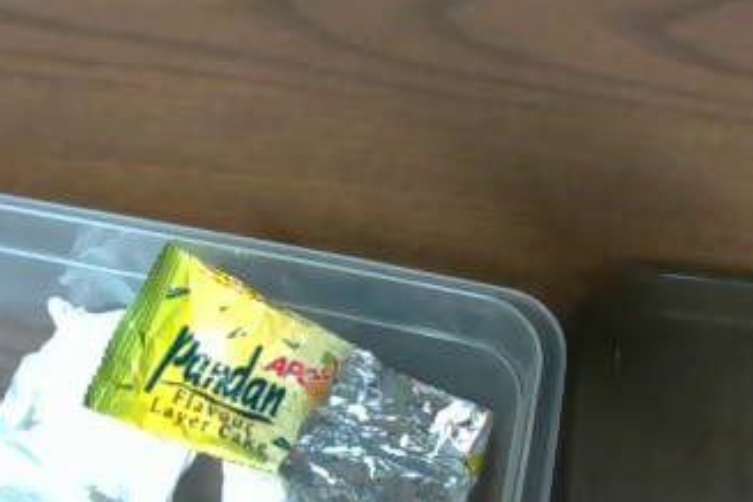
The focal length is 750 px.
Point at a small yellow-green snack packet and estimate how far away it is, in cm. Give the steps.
Location: (215, 374)
Endpoints: (121, 320), (299, 420)
Apparent size = √((299 − 121)² + (420 − 320)²) = 204 px
Actual size ≈ 6.4 cm
Distance from the camera = focal length × actual size / apparent size = 750 × 6.4 / 204 = 23.5 cm
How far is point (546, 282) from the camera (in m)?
0.329
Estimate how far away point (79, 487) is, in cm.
25.3
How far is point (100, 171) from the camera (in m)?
0.368
